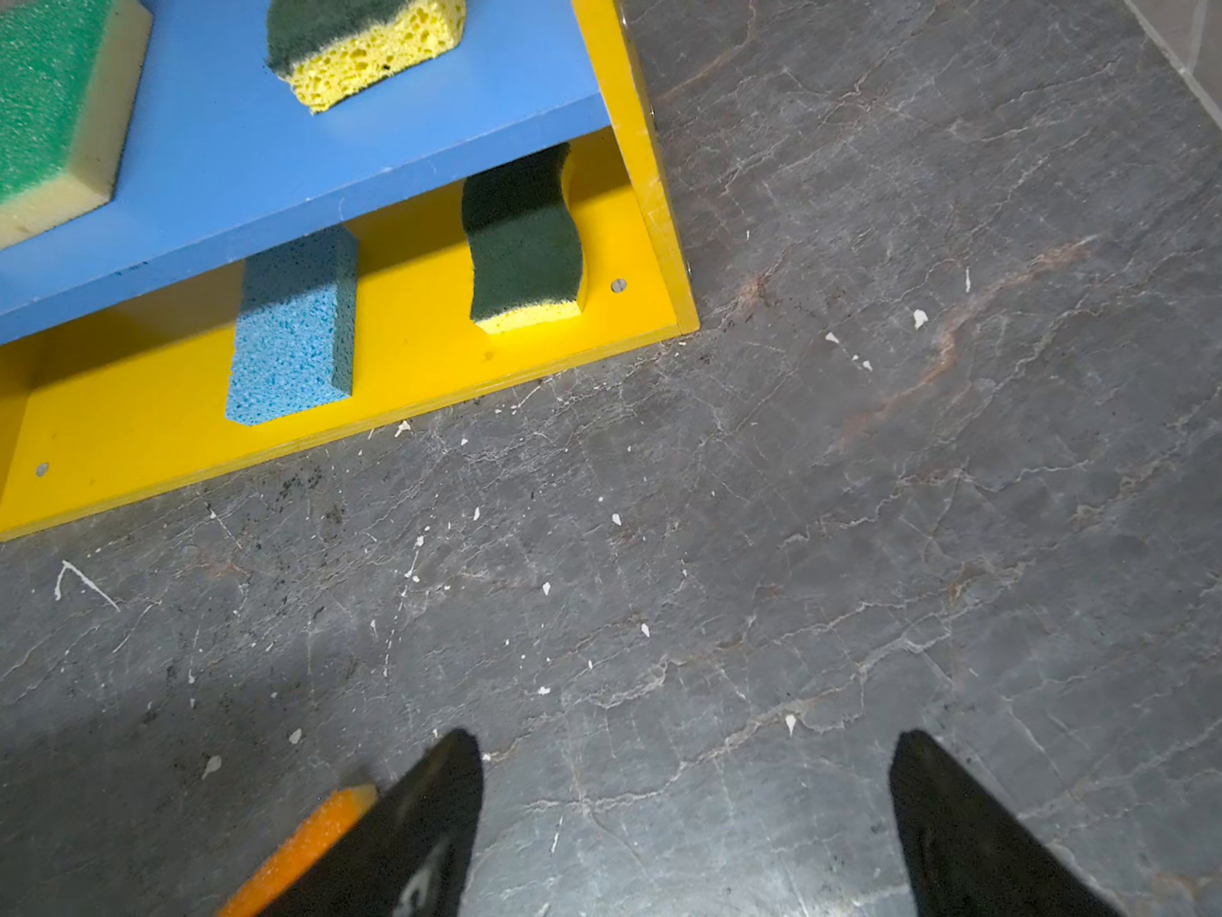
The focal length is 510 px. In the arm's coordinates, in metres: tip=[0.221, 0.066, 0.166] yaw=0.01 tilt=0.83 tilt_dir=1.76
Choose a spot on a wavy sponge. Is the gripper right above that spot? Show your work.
Wavy sponge: at (334, 43)
Where the gripper would land: (748, 693)
Error right in the picture ≈ -0.124 m
Error up in the picture ≈ 0.207 m
Picture right, in the arm's axes = (cos(yaw), sin(yaw)) = (cos(0.01), sin(0.01)) = (1.000, 0.010)
Picture up, in the arm's axes = (-sin(yaw), cos(yaw)) = (-0.010, 1.000)
Move = error right × picture right + error up × picture up = -0.124 × (1.000, 0.010) + 0.207 × (-0.010, 1.000) = (-0.126, 0.206) m
New position = tip + move = (0.221, 0.066) + (-0.126, 0.206) = (0.095, 0.272) m
Length of the move = √((-0.126)² + 0.206²) = 0.241 m
Lined up (within 0.02 m)? 0.241 ≥ 0.02, so no
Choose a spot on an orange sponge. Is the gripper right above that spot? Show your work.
Orange sponge: at (334, 810)
Where the gripper would land: (748, 693)
Error right in the picture ≈ -0.204 m
Error up in the picture ≈ -0.050 m
Picture right, in the arm's axes = (cos(yaw), sin(yaw)) = (cos(0.01), sin(0.01)) = (1.000, 0.010)
Picture up, in the arm's axes = (-sin(yaw), cos(yaw)) = (-0.010, 1.000)
Move = error right × picture right + error up × picture up = -0.204 × (1.000, 0.010) + (-0.050) × (-0.010, 1.000) = (-0.203, -0.052) m
New position = tip + move = (0.221, 0.066) + (-0.203, -0.052) = (0.018, 0.014) m
Length of the move = √((-0.203)² + (-0.052)²) = 0.210 m
Lined up (within 0.02 m)? 0.210 ≥ 0.02, so no
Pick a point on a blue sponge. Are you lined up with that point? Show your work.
Blue sponge: at (299, 294)
Where the gripper would land: (748, 693)
Error right in the picture ≈ -0.282 m
Error up in the picture ≈ 0.227 m
Picture right, in the arm's axes = (cos(yaw), sin(yaw)) = (cos(0.01), sin(0.01)) = (1.000, 0.010)
Picture up, in the arm's axes = (-sin(yaw), cos(yaw)) = (-0.010, 1.000)
Move = error right × picture right + error up × picture up = -0.282 × (1.000, 0.010) + 0.227 × (-0.010, 1.000) = (-0.284, 0.224) m
New position = tip + move = (0.221, 0.066) + (-0.284, 0.224) = (-0.063, 0.290) m
Length of the move = √((-0.284)² + 0.224²) = 0.362 m
Lined up (within 0.02 m)? 0.362 ≥ 0.02, so no
